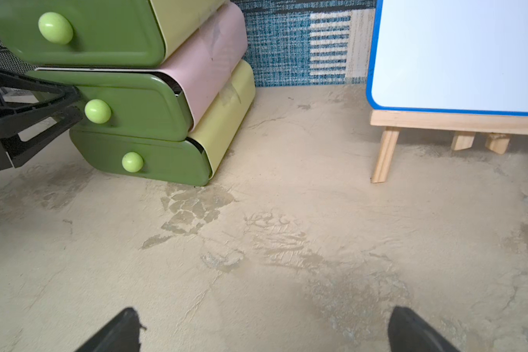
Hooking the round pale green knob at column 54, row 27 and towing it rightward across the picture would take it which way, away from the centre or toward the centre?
toward the centre
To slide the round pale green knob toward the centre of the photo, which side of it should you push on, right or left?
left
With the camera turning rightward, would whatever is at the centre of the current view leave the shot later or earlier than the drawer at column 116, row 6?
later
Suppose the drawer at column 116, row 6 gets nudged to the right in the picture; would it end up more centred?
yes
